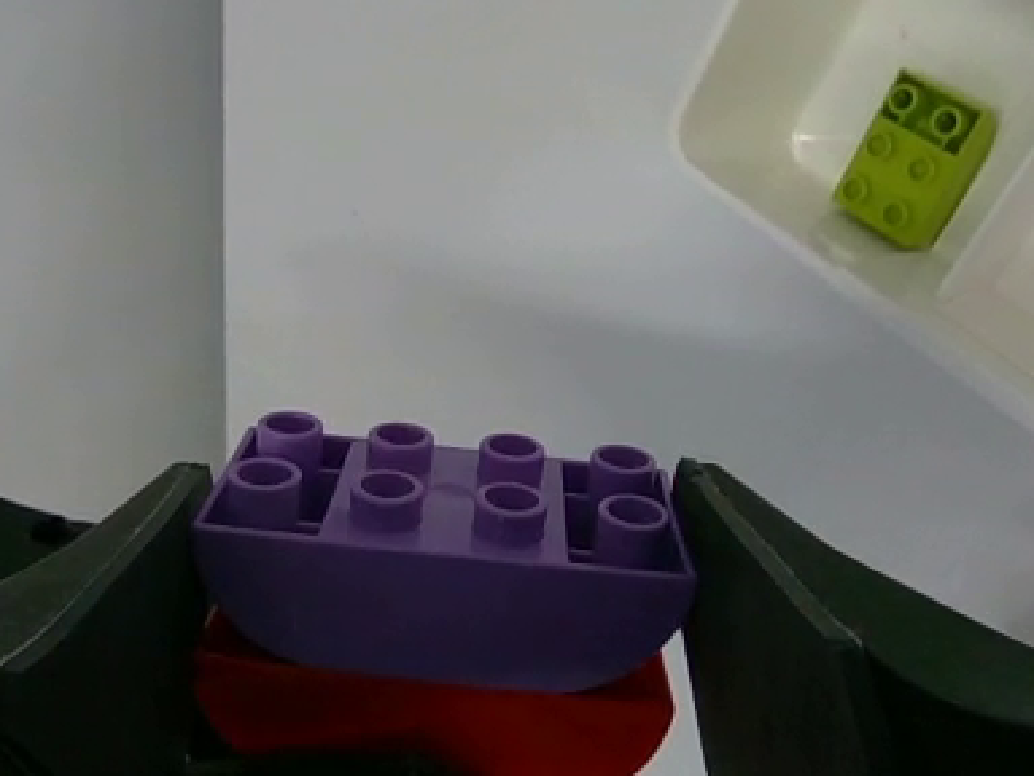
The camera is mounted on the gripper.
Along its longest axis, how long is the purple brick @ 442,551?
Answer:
around 5.9cm
